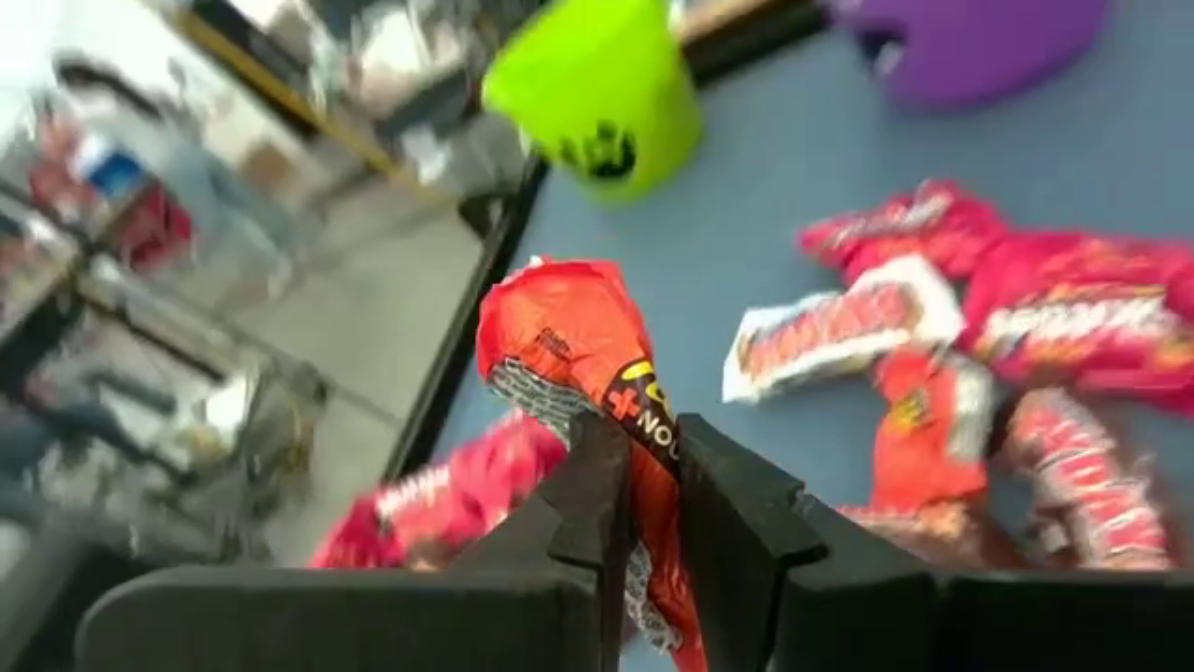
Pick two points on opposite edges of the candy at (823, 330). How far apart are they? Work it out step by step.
Real span ~ 9.4 cm
Edge pixels: (726, 359), (950, 293)
Span in the image = sqrt((950 - 726)**2 + (359 - 293)**2) = 234 px
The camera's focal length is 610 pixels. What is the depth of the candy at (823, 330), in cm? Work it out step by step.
Depth = focal length * real span / span in the image = 610 * 9.4 / 234 = 24.5 cm
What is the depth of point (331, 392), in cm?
265.1
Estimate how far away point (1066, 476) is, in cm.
16.6
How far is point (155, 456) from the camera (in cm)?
255.0
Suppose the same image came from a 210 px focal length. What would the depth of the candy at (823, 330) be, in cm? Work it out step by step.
Depth = focal length * real span / span in the image = 210 * 9.4 / 234 = 8.4 cm
